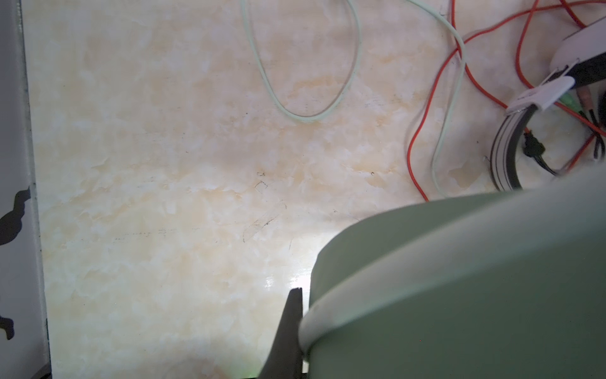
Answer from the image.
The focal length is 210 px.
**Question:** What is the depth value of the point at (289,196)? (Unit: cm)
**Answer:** Roughly 27.1 centimetres from the viewpoint.

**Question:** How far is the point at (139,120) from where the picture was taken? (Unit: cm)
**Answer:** About 27.1 centimetres from the camera.

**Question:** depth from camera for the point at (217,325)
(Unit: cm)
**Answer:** Approximately 27.1 centimetres.

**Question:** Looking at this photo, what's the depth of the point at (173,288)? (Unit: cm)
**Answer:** I'd say 27.1 centimetres.

